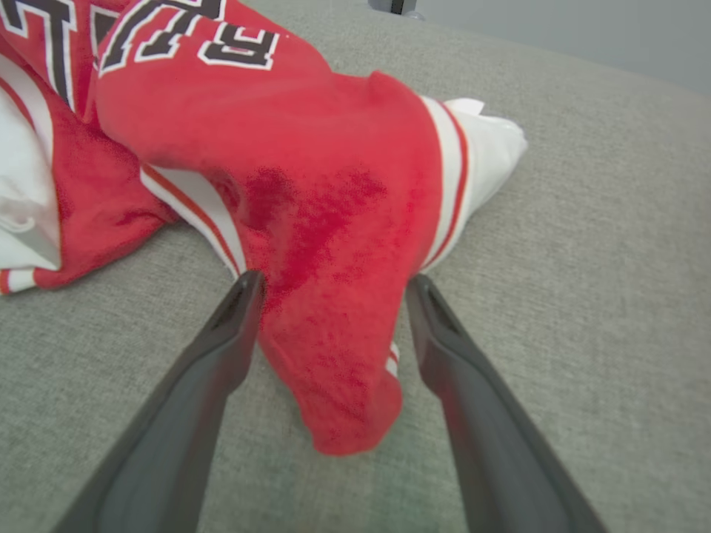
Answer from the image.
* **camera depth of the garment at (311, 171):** 9.2 centimeters
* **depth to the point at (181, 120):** 10.0 centimeters
